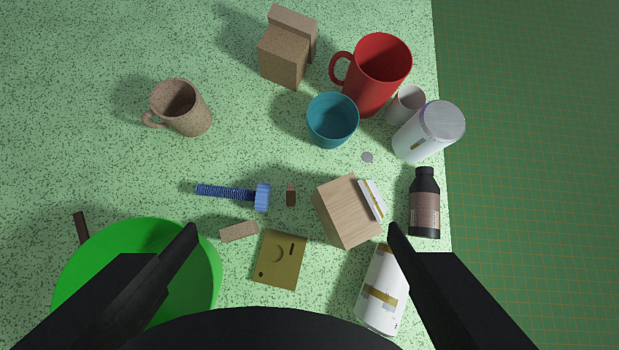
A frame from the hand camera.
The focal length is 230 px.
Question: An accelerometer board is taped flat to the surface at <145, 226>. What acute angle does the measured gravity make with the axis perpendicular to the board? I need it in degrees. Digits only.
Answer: 80

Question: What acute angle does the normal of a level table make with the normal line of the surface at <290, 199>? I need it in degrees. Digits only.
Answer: 0

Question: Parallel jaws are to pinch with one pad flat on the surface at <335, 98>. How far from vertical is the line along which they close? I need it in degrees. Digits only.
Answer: 86

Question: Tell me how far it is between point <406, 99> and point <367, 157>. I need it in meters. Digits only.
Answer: 0.14

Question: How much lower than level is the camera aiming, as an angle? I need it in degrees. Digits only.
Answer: 75

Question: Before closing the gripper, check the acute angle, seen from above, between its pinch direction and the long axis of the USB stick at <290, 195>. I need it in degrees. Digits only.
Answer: 90

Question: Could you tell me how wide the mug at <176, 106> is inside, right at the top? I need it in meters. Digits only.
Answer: 0.07

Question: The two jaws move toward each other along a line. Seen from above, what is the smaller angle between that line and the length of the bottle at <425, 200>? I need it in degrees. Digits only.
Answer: 82

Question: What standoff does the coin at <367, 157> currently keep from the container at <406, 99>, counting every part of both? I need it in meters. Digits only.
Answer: 0.08

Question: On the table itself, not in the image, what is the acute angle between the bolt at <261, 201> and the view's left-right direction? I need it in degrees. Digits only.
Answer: 6

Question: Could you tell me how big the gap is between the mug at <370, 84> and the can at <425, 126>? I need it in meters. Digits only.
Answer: 0.05

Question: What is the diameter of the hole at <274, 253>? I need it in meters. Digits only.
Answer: 0.03

